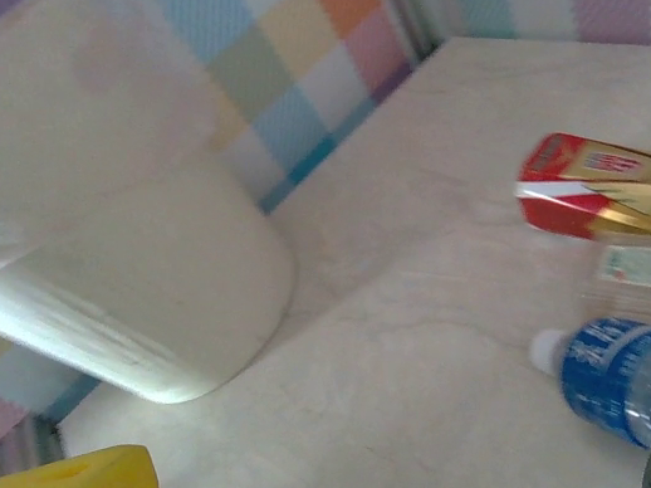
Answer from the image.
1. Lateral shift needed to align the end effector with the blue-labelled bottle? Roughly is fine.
5 inches to the right
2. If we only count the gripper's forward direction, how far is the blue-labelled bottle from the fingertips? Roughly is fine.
~5 inches
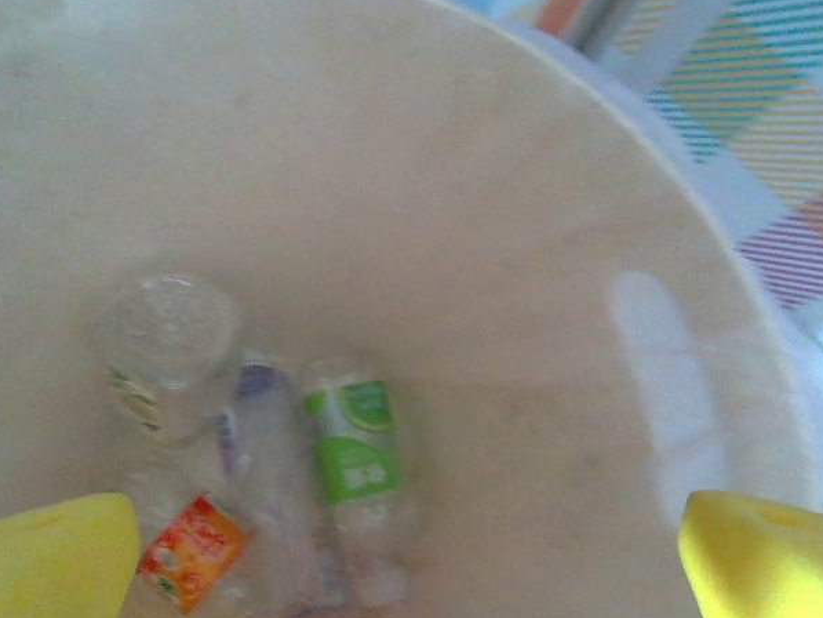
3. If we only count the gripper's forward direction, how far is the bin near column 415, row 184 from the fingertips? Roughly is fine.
~6 inches
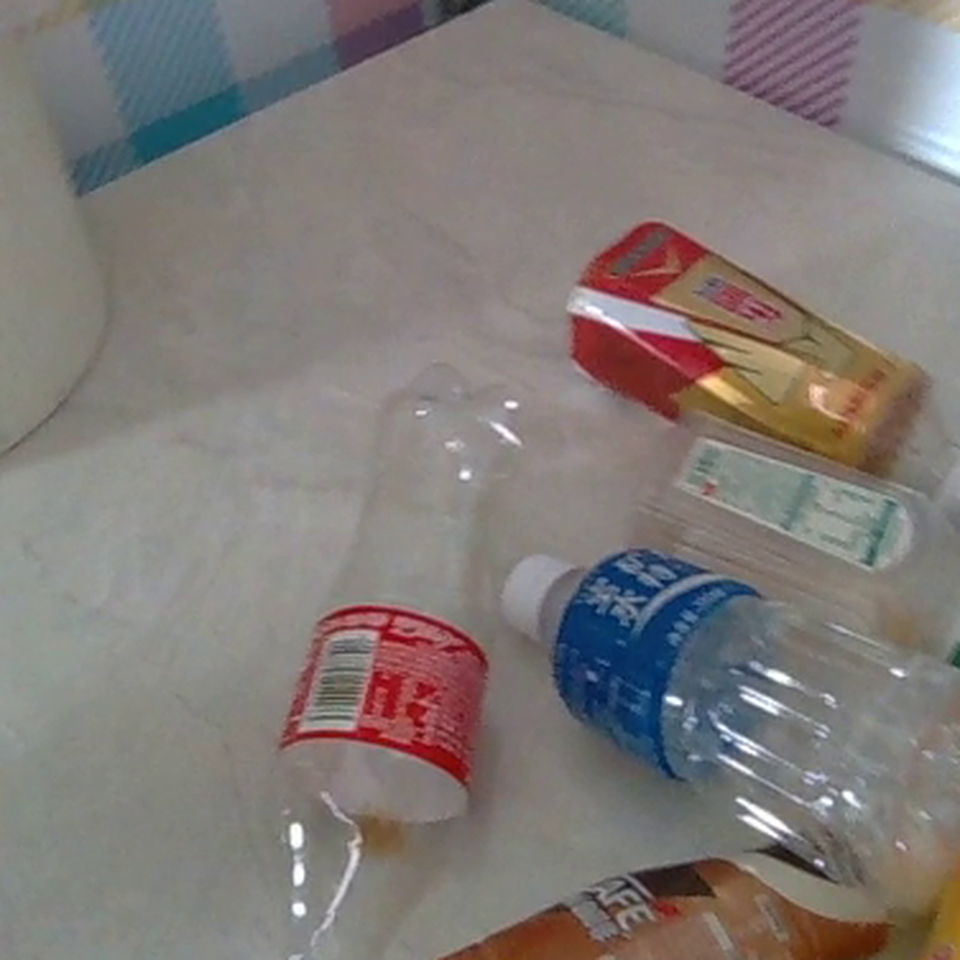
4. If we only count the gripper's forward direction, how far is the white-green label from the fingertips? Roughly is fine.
~8 inches
